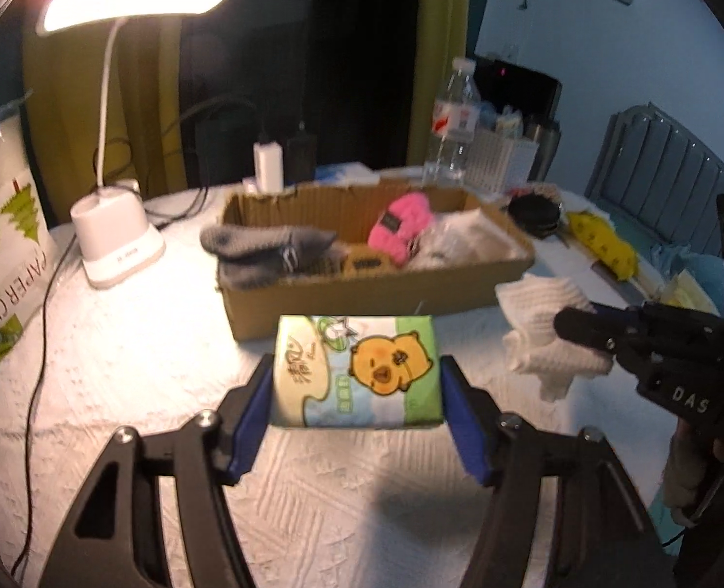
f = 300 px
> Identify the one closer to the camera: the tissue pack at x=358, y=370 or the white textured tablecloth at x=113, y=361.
the tissue pack
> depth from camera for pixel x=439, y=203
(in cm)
about 31.4 centimetres
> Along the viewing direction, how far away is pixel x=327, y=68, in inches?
about 26.4 inches
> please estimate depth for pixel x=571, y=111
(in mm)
about 1342 millimetres
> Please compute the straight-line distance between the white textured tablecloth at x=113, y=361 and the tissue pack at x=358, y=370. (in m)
about 0.209 metres
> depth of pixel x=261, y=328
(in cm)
about 20.3 centimetres
